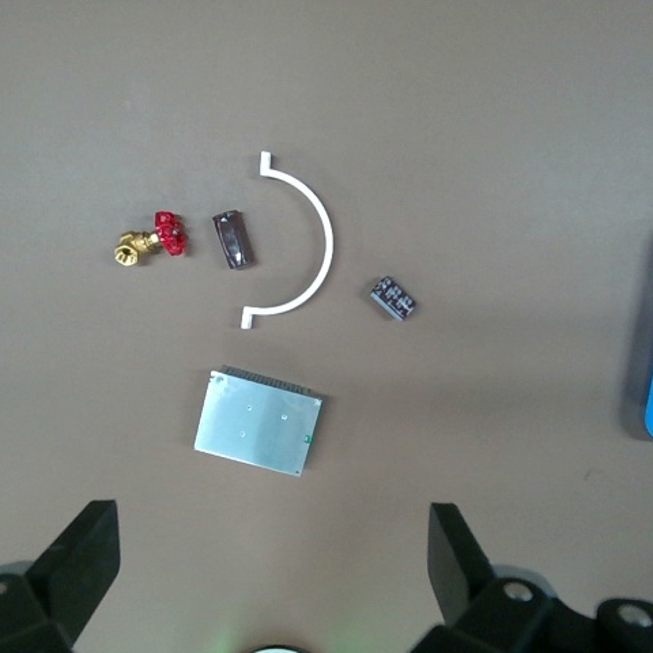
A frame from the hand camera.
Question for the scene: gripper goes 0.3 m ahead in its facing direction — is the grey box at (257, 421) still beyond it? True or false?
true
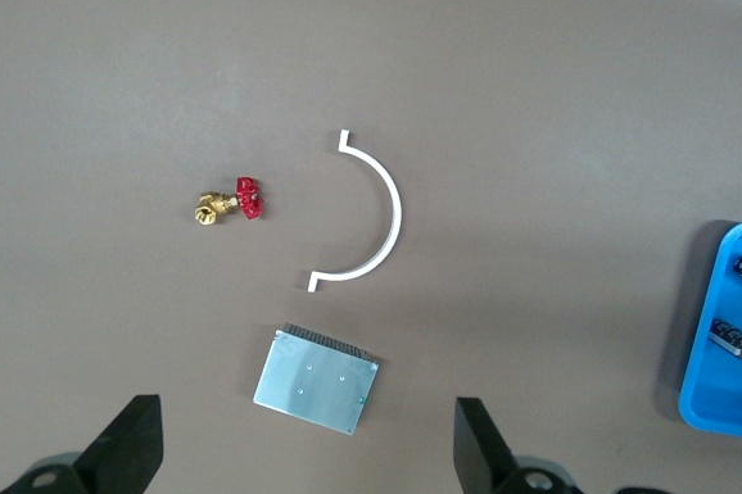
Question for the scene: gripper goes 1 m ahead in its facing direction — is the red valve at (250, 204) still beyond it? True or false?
false
